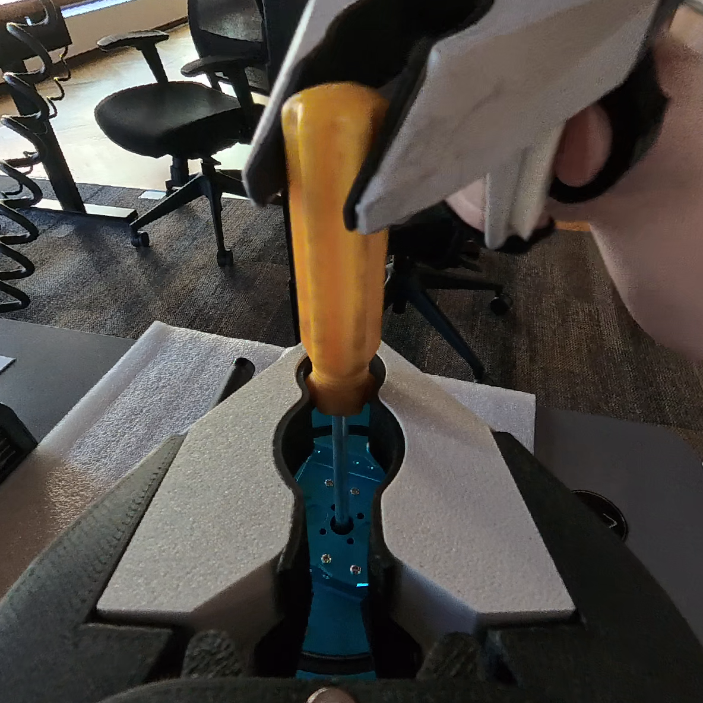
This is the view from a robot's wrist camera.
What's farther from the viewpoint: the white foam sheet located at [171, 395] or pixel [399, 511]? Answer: The white foam sheet located at [171, 395].
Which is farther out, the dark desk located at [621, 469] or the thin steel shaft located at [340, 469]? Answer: The dark desk.
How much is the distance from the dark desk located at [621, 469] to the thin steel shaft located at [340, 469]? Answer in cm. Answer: 20.5 centimetres.
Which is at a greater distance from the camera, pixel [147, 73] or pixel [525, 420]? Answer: Pixel [147, 73].
